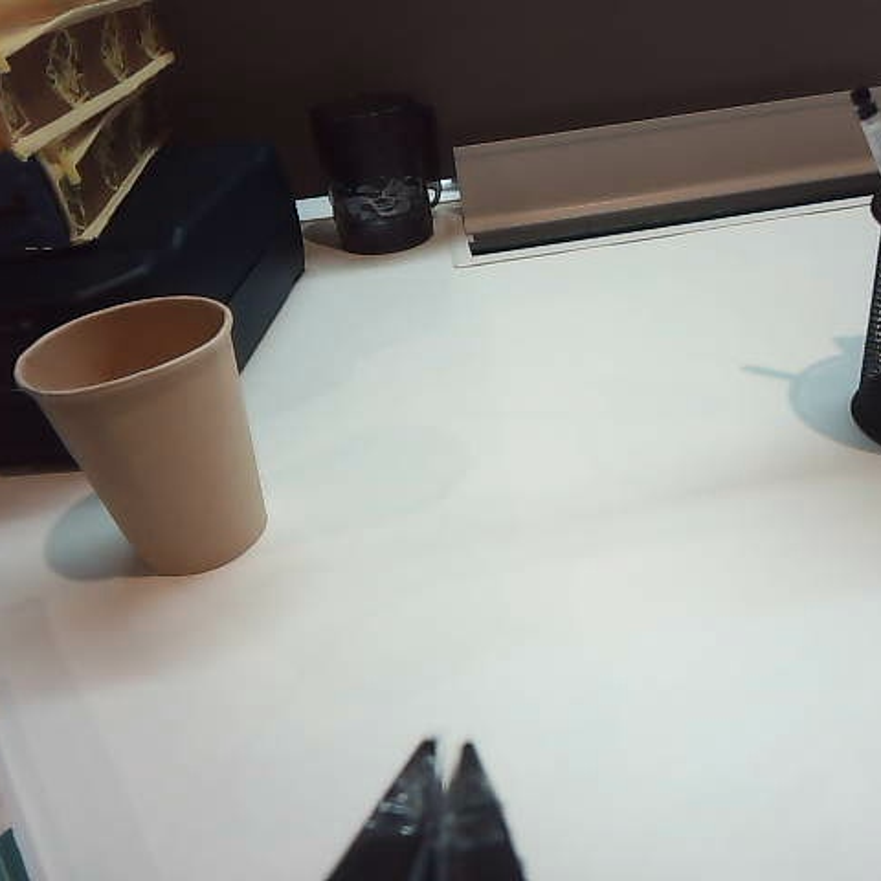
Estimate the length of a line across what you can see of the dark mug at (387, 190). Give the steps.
Actual size ≈ 11.1 cm
Edges: (366, 95), (401, 247)
Size in pixels = √((401 − 366)² + (247 − 95)²) = 156 px
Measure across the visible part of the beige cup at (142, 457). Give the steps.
Actual size ≈ 10.8 cm
Edges: (116, 306), (162, 572)
Size in pixels = √((162 − 116)² + (572 − 306)²) = 270 px
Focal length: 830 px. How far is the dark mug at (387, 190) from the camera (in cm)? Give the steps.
Depth = focal length × actual size ÷ size in pixels = 830 × 11.1 ÷ 156 = 59.1 cm
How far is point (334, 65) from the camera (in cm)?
62.8
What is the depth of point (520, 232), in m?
0.639
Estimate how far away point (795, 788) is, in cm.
23.4
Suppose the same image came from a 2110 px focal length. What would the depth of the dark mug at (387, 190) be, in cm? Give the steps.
Depth = focal length × actual size ÷ size in pixels = 2110 × 11.1 ÷ 156 = 150.1 cm
